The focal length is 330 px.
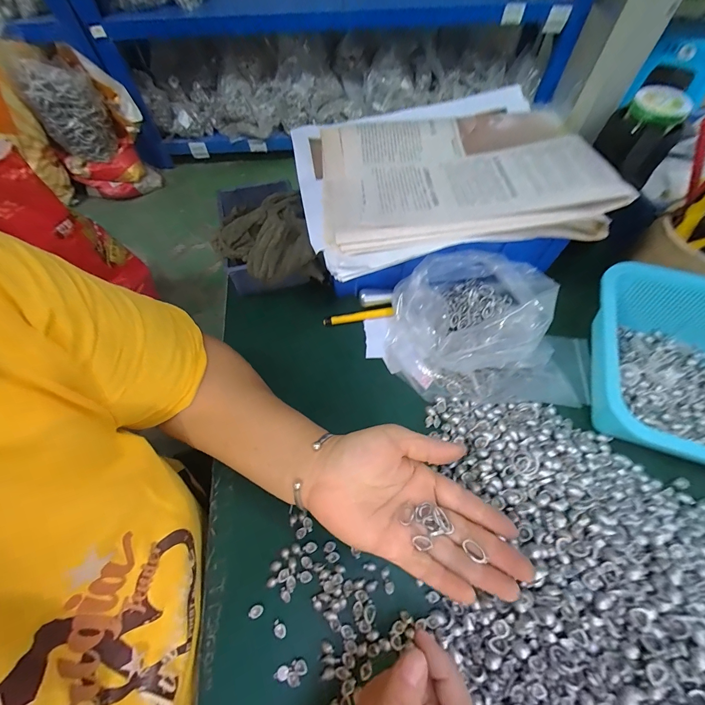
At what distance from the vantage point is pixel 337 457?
0.800 feet

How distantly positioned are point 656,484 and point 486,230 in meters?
0.282

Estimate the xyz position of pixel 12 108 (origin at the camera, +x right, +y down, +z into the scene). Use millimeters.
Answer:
(-1715, -1230, 1685)

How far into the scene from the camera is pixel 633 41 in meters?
0.316

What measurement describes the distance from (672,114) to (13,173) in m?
1.303

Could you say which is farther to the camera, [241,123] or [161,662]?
[241,123]

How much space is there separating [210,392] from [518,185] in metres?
0.351

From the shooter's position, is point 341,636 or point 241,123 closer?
point 341,636

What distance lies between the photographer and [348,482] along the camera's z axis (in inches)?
9.24

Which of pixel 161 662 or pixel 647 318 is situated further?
pixel 647 318

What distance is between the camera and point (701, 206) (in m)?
0.309

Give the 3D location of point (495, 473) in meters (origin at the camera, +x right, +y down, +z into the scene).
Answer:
(0.125, 0.106, 0.293)

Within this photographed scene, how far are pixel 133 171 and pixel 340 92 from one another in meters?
1.382

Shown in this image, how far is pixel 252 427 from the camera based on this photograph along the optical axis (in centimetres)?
26.5

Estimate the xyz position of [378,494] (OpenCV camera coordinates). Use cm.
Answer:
(1.8, 10.2, 24.1)

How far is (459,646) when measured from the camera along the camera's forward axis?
25.0cm

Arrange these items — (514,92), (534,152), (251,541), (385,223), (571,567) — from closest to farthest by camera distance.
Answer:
1. (571,567)
2. (251,541)
3. (385,223)
4. (534,152)
5. (514,92)

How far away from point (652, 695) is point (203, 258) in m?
1.792

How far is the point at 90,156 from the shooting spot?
6.550 feet

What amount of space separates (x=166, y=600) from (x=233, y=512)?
0.280 ft

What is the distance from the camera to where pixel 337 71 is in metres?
1.705

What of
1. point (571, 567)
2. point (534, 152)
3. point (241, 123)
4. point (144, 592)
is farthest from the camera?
point (241, 123)

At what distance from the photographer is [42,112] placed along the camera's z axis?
1.864 metres
